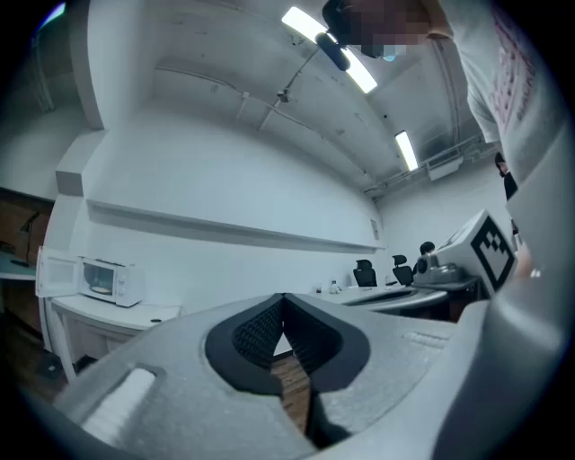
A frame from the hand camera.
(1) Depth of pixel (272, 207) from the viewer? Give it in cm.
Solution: 158.0 cm
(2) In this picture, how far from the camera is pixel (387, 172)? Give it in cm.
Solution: 307.2 cm
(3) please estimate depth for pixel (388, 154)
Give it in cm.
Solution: 248.5 cm
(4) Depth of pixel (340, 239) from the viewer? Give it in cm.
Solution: 221.7 cm
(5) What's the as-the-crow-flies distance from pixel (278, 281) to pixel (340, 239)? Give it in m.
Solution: 1.295 m
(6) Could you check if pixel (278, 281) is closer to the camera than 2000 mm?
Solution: yes
